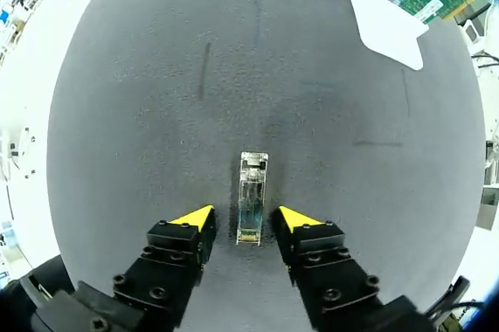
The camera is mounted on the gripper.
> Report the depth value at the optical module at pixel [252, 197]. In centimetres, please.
10.2
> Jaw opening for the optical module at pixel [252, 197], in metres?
0.015
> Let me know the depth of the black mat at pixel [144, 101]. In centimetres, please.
10.9
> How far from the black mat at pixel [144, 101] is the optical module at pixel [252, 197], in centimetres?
9.4
